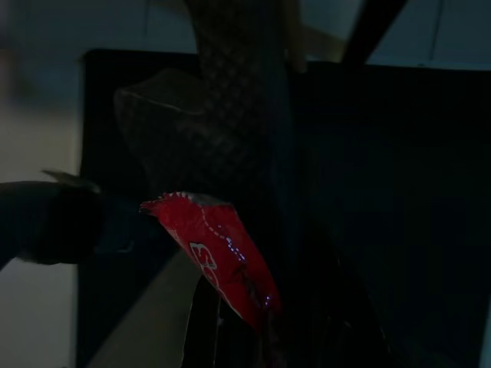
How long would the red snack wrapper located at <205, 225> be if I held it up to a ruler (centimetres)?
Somewhere around 3.2 cm.
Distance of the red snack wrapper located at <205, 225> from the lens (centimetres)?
Around 5.7 cm.
